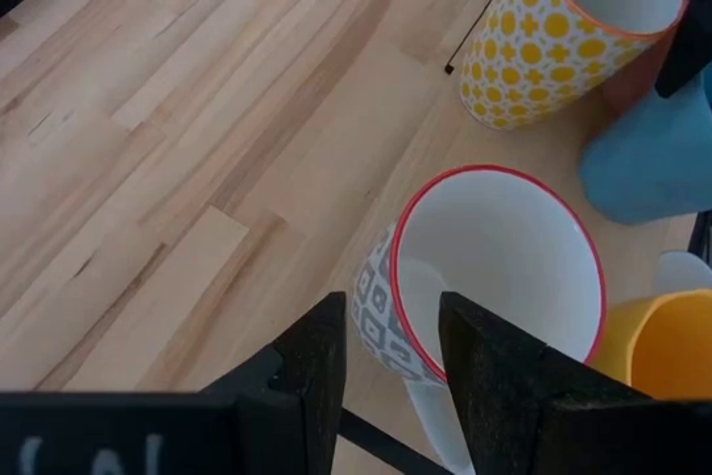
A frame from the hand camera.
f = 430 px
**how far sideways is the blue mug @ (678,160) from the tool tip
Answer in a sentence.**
It comes to 16.4 centimeters right.

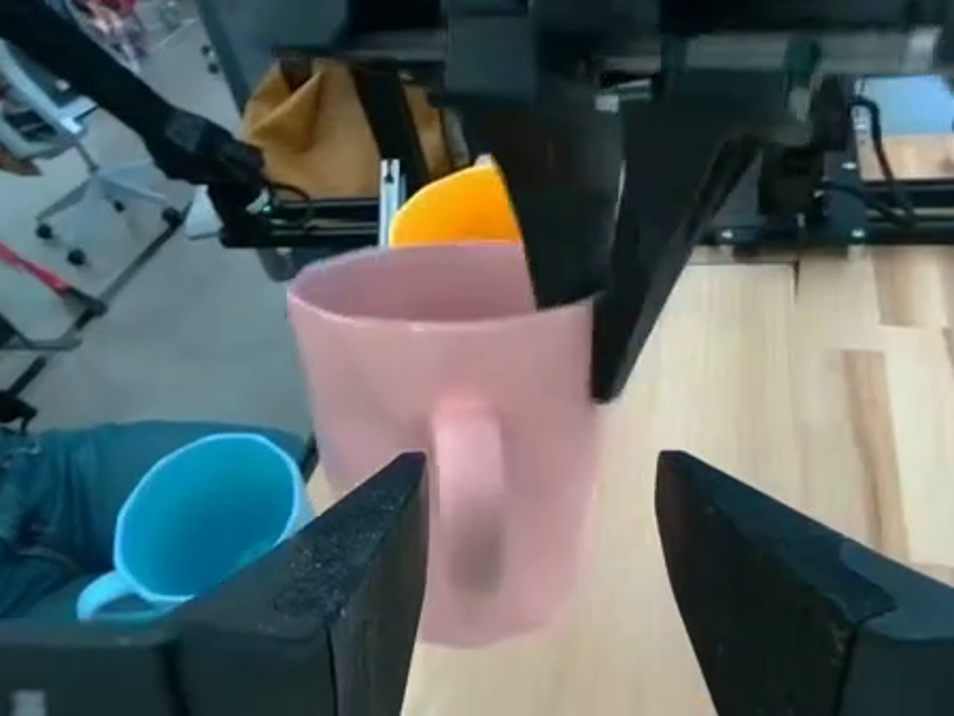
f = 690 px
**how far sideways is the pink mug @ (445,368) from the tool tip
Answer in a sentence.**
It comes to 1.8 centimeters left.

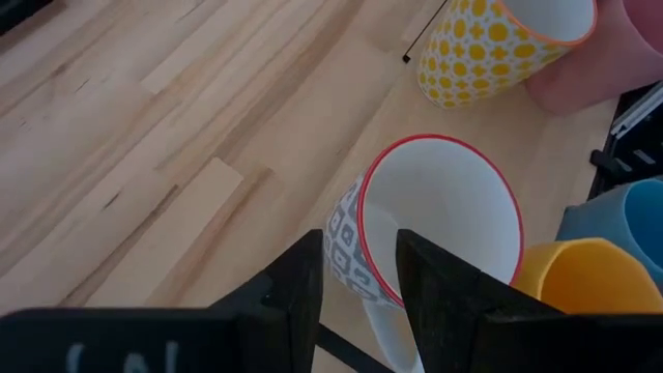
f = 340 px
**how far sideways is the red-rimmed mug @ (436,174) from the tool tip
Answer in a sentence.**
It comes to 3.6 centimeters right.

